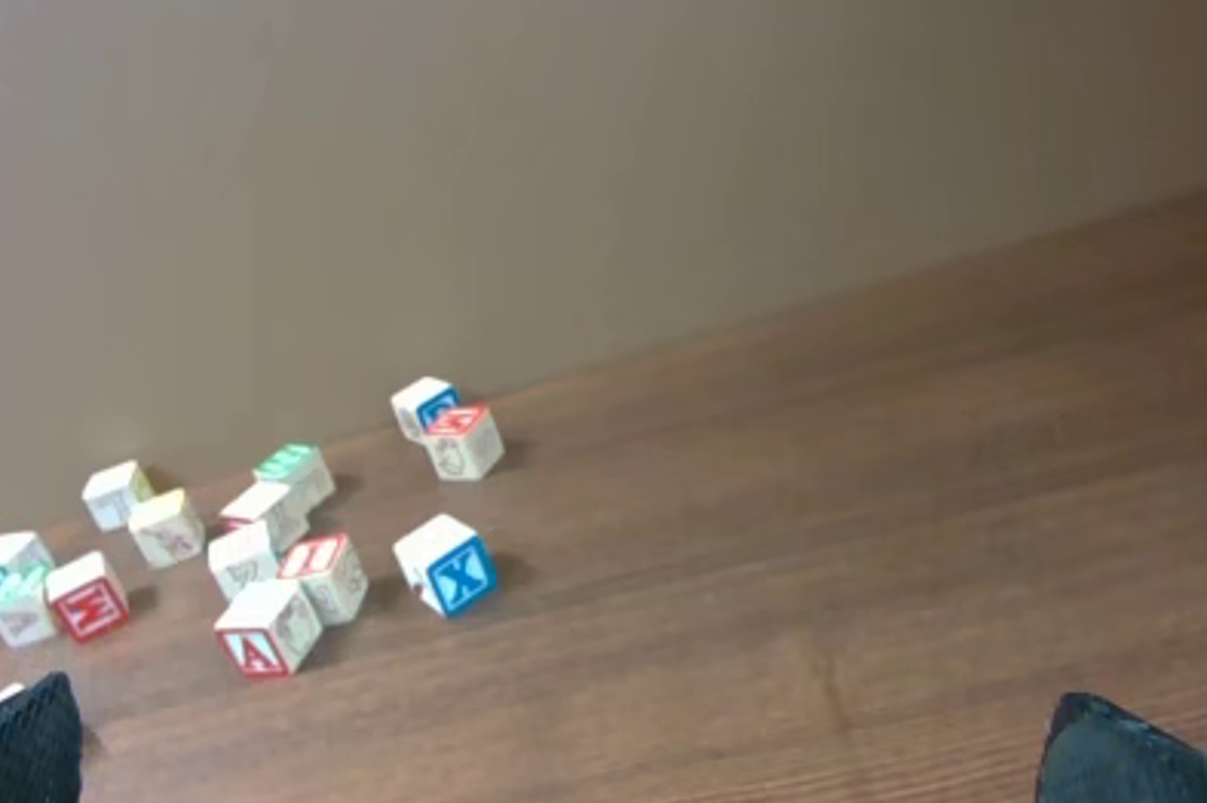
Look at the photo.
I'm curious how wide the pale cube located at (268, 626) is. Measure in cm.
~4.4 centimetres

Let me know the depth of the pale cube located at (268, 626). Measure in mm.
~425 millimetres

